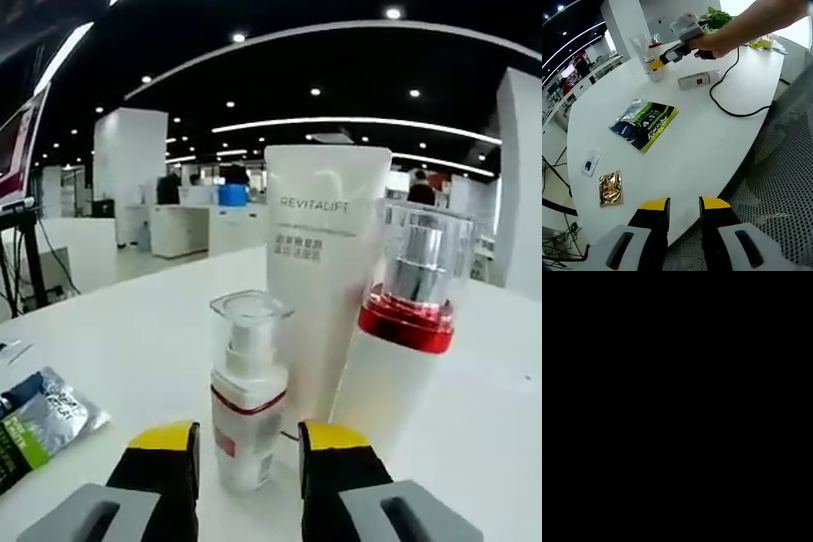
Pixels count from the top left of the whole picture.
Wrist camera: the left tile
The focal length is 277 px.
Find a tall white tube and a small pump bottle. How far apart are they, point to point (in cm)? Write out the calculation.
Tall white tube: pixel (321, 289), depth ≈ 11.3 cm
Small pump bottle: pixel (248, 408), depth ≈ 10.6 cm
Difference across the image ≈ 5.7 cm
Depth difference = 11.3 - 10.6 = 0.7 cm
Total distance = √(difference across the image² + depth difference²) = √(5.7² + 0.7²) = 5.7 cm
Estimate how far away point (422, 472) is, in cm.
14.0
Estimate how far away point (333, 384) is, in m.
0.123
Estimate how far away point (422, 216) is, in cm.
7.7
